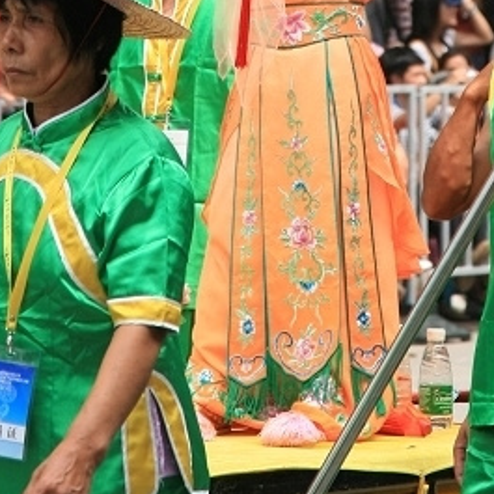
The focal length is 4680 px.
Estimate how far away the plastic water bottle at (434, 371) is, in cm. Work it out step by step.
Edge pixels: (439, 327), (435, 425)
Physical span ≈ 25.2 cm
Span in the image = √((439 - 435)² + (425 - 327)²) = 98 px
Depth = focal length · physical span / span in the image = 4680 · 25.2 / 98 = 1203.4 cm
